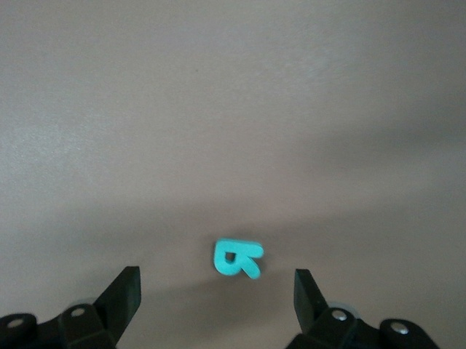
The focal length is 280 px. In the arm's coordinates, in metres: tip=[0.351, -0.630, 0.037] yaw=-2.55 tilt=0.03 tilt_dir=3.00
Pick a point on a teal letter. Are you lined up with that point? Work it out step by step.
Teal letter: pixel (237, 257)
Spot straight below the gripper: (219, 258)
Error right in the image ≈ 0.012 m
Error up in the image ≈ 0.000 m
Image right, in the arm's axes = (cos(yaw), sin(yaw)) = (cos(-2.55), sin(-2.55)) = (-0.830, -0.558)
Image up, in the arm's axes = (-sin(yaw), cos(yaw)) = (0.558, -0.830)
Move = error right · image right + error up · image up = 0.012 · (-0.830, -0.558) + 0.000 · (0.558, -0.830) = (-0.010, -0.007) m
Goal = tip + move = (0.351, -0.630) + (-0.010, -0.007) = (0.341, -0.637) m
Length of the move = √((-0.010)² + (-0.007)²) = 0.012 m
Lined up (within 0.02 m)? 0.012 < 0.02, so yes
